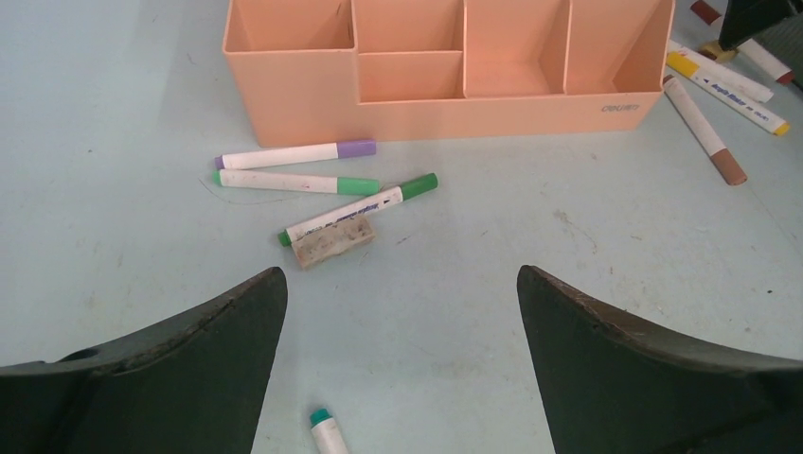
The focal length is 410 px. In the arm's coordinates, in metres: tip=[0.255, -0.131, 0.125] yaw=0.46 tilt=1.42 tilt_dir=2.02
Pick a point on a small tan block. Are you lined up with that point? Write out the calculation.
Small tan block: at (349, 234)
Spot straight below the gripper: (389, 356)
Offset right in the image: about -0.028 m
Offset up in the image: about 0.079 m
Image right, in the arm's axes = (cos(yaw), sin(yaw)) = (cos(0.46), sin(0.46)) = (0.896, 0.444)
Image up, in the arm's axes = (-sin(yaw), cos(yaw)) = (-0.444, 0.896)
Move = offset right * image right + offset up * image up = -0.028 * (0.896, 0.444) + 0.079 * (-0.444, 0.896) = (-0.060, 0.058) m
New position = tip + move = (0.255, -0.131) + (-0.060, 0.058) = (0.195, -0.073) m
Length of the move = sqrt((-0.060)^2 + 0.058^2) = 0.083 m
Lined up (within 0.02 m)? 0.083 >= 0.02, so no
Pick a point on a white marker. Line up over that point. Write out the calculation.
White marker: at (754, 113)
Spot straight below the gripper: (389, 356)
Offset right in the image: about 0.327 m
Offset up in the image: about 0.213 m
Image right, in the arm's axes = (cos(yaw), sin(yaw)) = (cos(0.46), sin(0.46)) = (0.896, 0.444)
Image up, in the arm's axes = (-sin(yaw), cos(yaw)) = (-0.444, 0.896)
Move = offset right * image right + offset up * image up = 0.327 * (0.896, 0.444) + 0.213 * (-0.444, 0.896) = (0.198, 0.336) m
New position = tip + move = (0.255, -0.131) + (0.198, 0.336) = (0.453, 0.205) m
Length of the move = sqrt(0.198^2 + 0.336^2) = 0.390 m
Lined up before moving (within 0.02 m)? 0.390 >= 0.02, so no
